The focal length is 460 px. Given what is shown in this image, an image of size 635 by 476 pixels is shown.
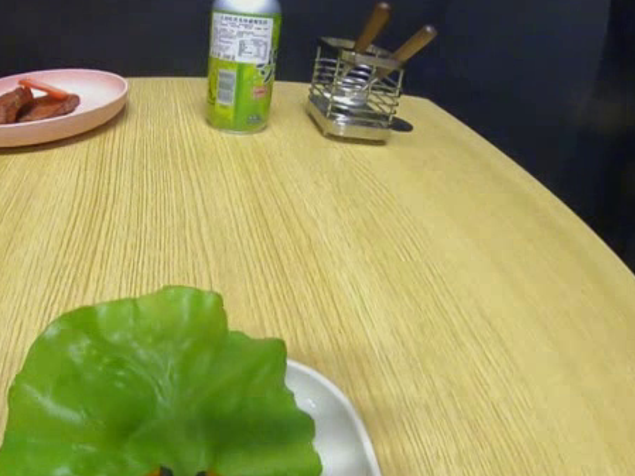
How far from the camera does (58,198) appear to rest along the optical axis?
0.297 meters

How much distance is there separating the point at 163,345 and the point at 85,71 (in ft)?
1.597

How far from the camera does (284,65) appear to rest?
695 mm

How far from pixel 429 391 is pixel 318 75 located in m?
0.412

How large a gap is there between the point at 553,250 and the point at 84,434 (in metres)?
0.390

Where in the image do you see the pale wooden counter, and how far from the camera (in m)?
[400, 230], 0.342 m

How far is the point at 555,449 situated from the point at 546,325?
4.23 inches

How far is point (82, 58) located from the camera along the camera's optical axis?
0.600 metres

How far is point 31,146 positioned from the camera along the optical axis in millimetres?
368

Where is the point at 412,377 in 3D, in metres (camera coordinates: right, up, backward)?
(0.049, -0.075, -0.214)

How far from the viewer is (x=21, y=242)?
0.809 feet

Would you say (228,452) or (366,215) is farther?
(366,215)

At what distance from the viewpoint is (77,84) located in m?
0.478

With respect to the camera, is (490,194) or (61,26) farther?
(61,26)

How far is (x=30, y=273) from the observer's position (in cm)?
22.3

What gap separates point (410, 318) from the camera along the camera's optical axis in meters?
0.256

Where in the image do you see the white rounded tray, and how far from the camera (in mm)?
[358,471], 144 mm

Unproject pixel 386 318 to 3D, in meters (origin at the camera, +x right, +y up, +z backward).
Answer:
(0.039, -0.049, -0.251)

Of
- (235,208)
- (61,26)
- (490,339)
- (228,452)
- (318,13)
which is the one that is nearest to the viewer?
(228,452)
